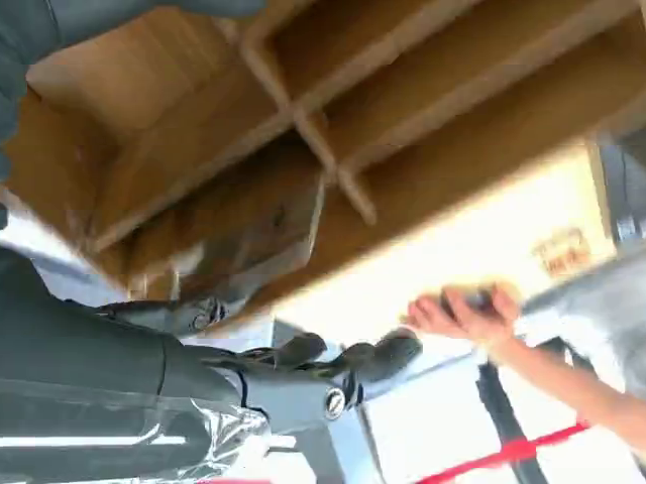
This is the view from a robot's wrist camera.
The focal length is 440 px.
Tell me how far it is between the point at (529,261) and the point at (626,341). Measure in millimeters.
463 mm

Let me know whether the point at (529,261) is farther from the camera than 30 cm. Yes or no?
yes

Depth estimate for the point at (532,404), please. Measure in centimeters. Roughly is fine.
336 cm

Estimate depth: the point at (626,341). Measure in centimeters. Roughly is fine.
83 cm

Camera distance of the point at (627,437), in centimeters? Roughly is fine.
69 cm

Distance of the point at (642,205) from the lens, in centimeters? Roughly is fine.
45 cm

